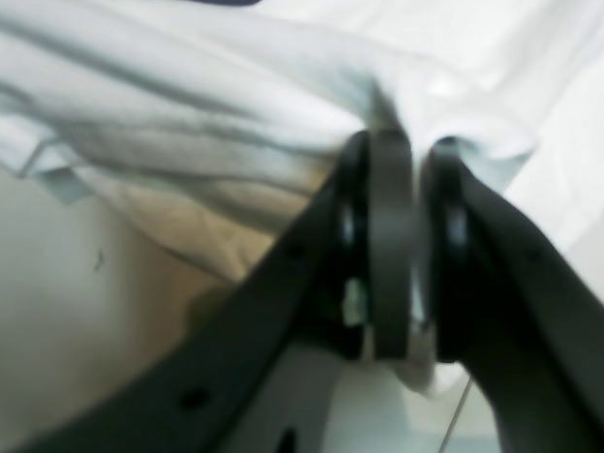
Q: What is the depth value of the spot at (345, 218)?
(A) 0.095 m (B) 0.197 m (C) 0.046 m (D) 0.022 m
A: A
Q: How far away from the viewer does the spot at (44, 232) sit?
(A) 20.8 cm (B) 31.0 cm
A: A
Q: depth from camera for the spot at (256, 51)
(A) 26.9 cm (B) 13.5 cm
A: B
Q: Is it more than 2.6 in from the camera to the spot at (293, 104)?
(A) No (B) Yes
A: B
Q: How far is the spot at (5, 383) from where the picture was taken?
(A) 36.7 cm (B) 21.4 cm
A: B
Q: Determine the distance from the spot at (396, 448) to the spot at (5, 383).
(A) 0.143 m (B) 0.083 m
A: A
